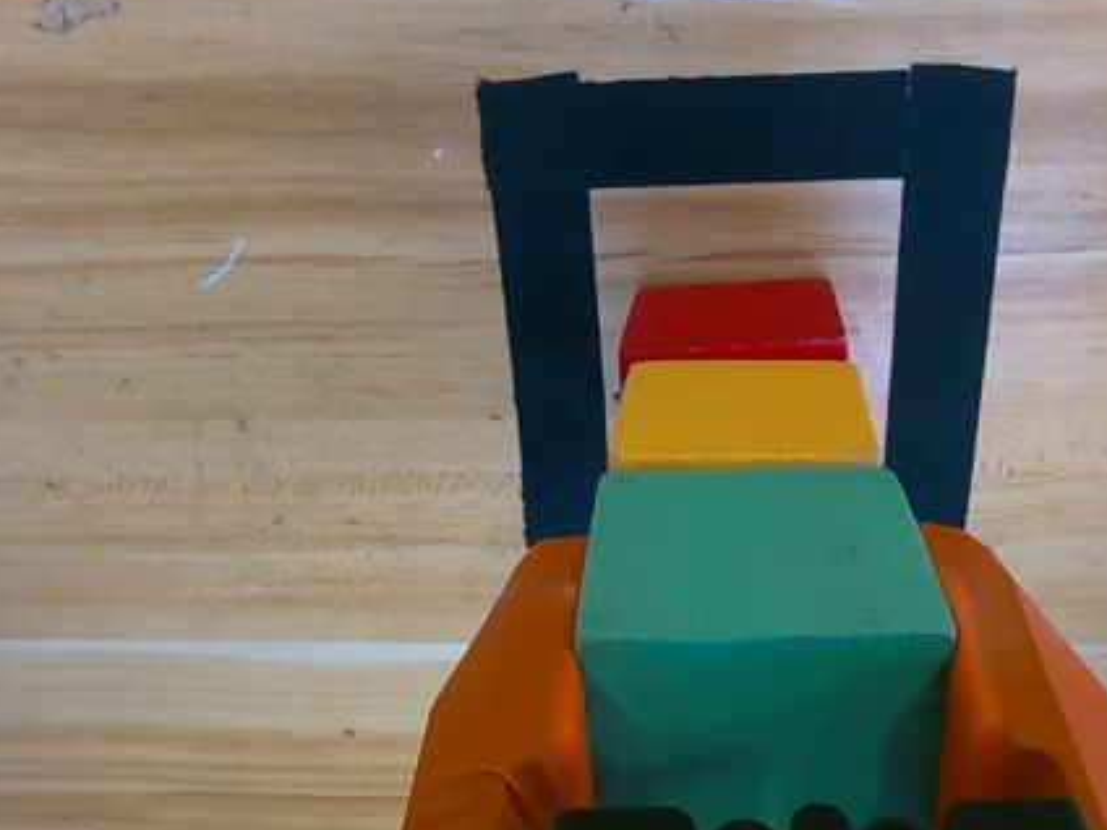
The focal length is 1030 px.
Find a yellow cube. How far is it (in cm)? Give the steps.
Position in the image: (693, 413)
Edge pixels: (620, 415), (868, 415)
Size in pixels = 868 - 620 = 248 px
True size ≈ 3.7 cm
Depth = focal length · true size / size in pixels = 1030 · 3.7 / 248 = 15.4 cm
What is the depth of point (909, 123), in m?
0.20
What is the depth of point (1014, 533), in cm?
23.7
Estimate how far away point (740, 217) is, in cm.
20.7
